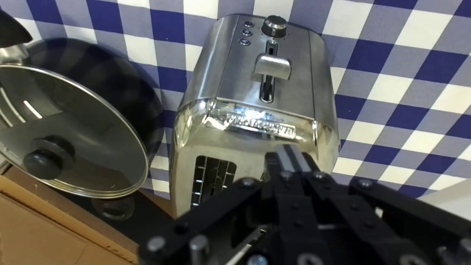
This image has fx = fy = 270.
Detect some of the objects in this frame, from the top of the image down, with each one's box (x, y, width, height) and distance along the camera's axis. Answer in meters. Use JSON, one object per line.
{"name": "black cooking pot", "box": [0, 10, 163, 189], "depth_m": 0.351}
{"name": "silver metal toaster", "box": [169, 14, 171, 202], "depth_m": 0.233}
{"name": "glass pot lid", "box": [0, 64, 149, 134], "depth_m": 0.428}
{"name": "brown cardboard box", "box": [0, 164, 138, 100], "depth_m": 0.688}
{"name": "brown cardboard box", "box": [0, 194, 131, 71], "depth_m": 0.726}

